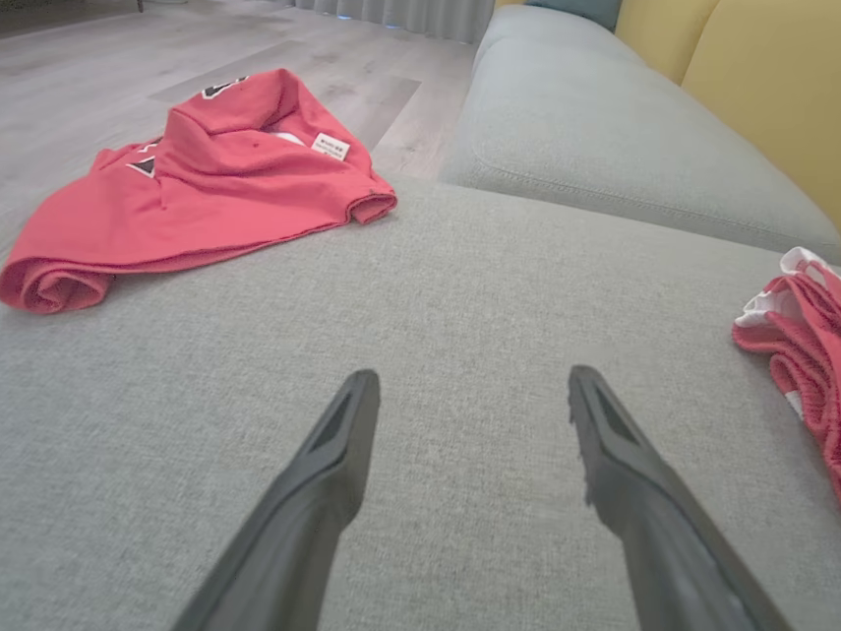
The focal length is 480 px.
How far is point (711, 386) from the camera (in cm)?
25.6
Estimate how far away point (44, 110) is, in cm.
127.5
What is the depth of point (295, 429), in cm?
19.9
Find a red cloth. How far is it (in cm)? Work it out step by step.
Location: (184, 200)
Edges: (20, 235), (351, 136)
Size in pixels = sqrt((351 - 20)**2 + (235 - 136)**2) = 345 px
Actual size ~ 22.4 cm
Distance from the camera = focal length * actual size / size in pixels = 480 * 22.4 / 345 = 31.2 cm
